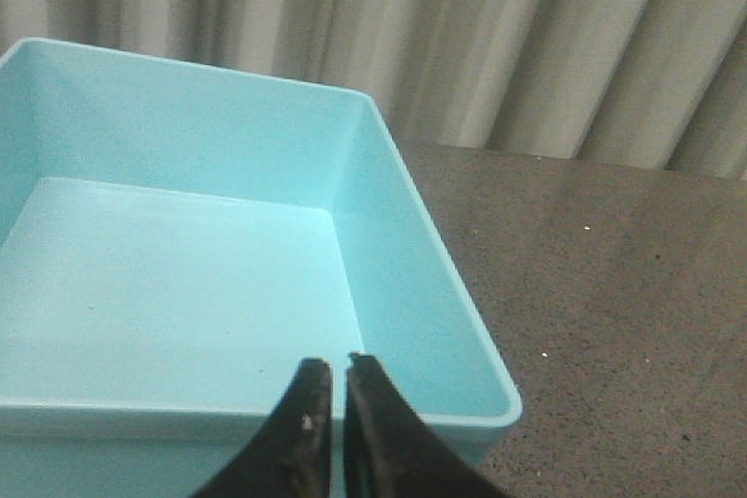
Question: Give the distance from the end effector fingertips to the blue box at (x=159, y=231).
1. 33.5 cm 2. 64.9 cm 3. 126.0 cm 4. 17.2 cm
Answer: 1

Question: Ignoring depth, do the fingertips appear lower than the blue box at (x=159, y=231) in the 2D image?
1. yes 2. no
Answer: 1

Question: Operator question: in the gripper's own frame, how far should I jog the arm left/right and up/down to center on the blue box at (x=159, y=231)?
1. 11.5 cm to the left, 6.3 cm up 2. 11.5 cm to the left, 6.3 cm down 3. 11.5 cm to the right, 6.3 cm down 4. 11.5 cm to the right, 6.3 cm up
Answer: 2

